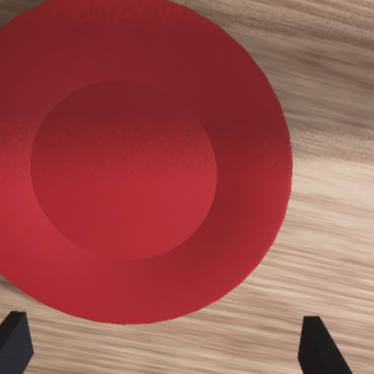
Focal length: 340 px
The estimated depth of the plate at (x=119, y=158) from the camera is 24.0 cm.
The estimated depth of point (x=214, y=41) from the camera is 20.5 cm.
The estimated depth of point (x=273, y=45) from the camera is 22.3 cm.
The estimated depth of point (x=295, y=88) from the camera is 23.1 cm.
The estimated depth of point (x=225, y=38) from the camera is 20.3 cm.
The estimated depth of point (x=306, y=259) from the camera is 27.3 cm.
